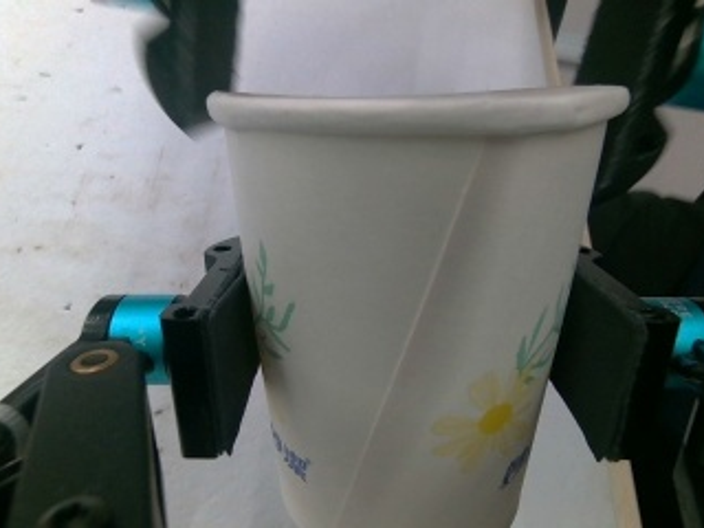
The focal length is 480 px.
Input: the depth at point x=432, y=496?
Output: 83 millimetres or so.
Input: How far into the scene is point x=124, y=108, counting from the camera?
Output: Looks like 202 millimetres.
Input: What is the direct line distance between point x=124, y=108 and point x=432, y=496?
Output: Looks like 194 millimetres.
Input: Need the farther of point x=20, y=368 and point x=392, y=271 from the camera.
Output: Point x=20, y=368, I'd say.
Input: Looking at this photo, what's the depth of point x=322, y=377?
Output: I'd estimate 77 millimetres.
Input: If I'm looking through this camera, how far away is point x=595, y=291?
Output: The depth is 81 millimetres.
